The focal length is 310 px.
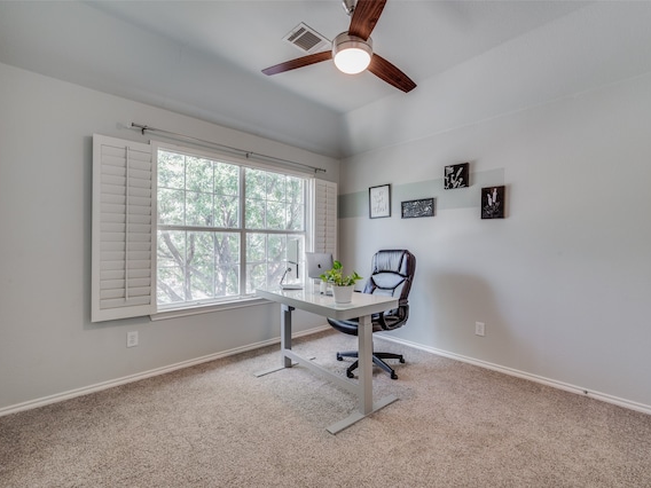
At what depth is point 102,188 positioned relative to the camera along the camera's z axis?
8.02 ft

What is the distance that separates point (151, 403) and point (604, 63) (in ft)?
13.3

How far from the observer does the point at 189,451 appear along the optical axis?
68.8 inches

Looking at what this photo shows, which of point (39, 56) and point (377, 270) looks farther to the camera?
point (377, 270)

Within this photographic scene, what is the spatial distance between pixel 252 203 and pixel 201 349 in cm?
160

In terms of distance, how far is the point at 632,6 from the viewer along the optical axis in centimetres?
183

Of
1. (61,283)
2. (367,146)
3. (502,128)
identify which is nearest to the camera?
(61,283)

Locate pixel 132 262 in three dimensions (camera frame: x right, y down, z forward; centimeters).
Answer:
(-158, 16, 259)

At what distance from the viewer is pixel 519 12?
6.53 ft

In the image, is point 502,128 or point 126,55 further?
point 502,128

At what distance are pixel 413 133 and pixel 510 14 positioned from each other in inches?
56.8

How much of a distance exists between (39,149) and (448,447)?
131 inches

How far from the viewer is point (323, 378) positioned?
2.62 m

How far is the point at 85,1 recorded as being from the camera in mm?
2049

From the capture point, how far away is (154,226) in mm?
2710

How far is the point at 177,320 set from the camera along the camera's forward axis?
2882 mm

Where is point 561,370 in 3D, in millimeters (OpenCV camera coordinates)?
(1912, 1027, 2434)

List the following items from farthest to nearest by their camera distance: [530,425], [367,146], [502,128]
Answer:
[367,146] > [502,128] > [530,425]

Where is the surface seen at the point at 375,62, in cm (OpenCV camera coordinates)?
(31, -113, 191)

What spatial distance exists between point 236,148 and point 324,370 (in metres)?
2.37

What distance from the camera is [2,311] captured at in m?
2.14

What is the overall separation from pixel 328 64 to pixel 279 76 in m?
0.49

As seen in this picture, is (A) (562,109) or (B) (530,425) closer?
(B) (530,425)
